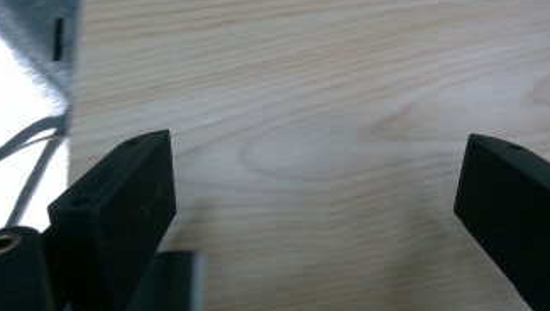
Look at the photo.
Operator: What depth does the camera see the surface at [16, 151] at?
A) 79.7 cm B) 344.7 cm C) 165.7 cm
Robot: A
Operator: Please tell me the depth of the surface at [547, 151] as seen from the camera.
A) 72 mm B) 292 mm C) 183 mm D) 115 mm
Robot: D
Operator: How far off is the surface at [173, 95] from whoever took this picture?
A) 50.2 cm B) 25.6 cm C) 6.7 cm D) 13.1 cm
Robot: D
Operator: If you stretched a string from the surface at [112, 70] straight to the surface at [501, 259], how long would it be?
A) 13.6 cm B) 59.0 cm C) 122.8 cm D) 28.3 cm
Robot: A
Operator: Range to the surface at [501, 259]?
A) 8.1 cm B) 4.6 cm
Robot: A
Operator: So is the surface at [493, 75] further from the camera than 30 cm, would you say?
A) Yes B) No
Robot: B
